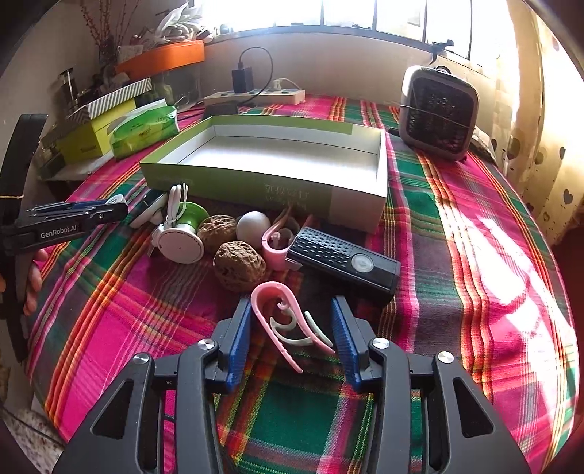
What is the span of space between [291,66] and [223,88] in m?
0.230

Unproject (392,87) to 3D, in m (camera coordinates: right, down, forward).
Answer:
(0.278, -0.428, 0.452)

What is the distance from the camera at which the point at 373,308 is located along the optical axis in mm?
123

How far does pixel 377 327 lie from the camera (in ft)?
0.380

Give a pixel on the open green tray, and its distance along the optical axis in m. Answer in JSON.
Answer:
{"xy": [277, 182], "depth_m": 0.158}

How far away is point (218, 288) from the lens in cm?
13.7

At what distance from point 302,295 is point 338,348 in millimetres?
47

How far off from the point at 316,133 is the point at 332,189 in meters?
0.152

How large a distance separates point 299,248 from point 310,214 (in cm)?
3.9

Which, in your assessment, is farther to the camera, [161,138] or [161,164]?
[161,138]

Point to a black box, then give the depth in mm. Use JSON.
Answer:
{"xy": [343, 261], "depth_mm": 123}

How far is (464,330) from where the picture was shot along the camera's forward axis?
107 millimetres

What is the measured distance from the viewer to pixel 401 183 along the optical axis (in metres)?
0.214

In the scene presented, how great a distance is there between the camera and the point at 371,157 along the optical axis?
24.5cm

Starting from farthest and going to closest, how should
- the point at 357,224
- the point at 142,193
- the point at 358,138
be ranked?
the point at 358,138 → the point at 142,193 → the point at 357,224

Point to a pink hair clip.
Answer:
(288, 324)

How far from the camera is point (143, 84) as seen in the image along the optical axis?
0.361 meters

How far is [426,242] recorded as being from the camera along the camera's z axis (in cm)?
15.9

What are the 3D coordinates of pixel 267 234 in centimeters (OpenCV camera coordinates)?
(-1.5, -0.6, 14.3)

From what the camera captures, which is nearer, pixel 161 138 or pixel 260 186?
pixel 260 186
